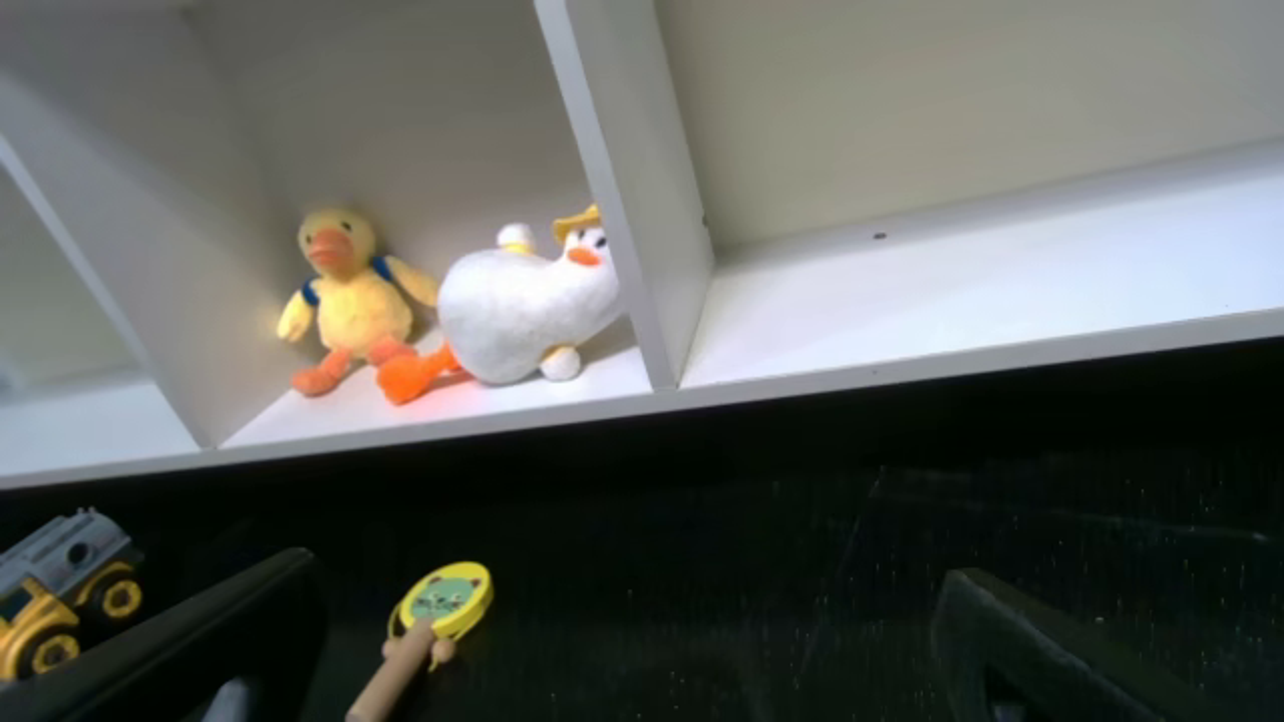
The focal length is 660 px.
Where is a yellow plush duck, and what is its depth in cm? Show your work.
Location: (354, 301)
Opposite edges: (293, 295), (410, 321)
Size in the image = √((410 - 293)² + (321 - 295)²) = 120 px
True size ≈ 8.4 cm
Depth = focal length · true size / size in the image = 660 · 8.4 / 120 = 46.2 cm
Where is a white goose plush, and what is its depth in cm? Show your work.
Location: (528, 303)
Opposite edges: (480, 250), (509, 382)
Size in the image = √((509 - 480)² + (382 - 250)²) = 135 px
True size ≈ 7.6 cm
Depth = focal length · true size / size in the image = 660 · 7.6 / 135 = 37.2 cm
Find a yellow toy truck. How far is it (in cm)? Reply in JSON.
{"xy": [69, 580], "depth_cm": 41.6}
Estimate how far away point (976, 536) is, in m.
0.305
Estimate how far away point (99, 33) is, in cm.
38.6
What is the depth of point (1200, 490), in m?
0.291
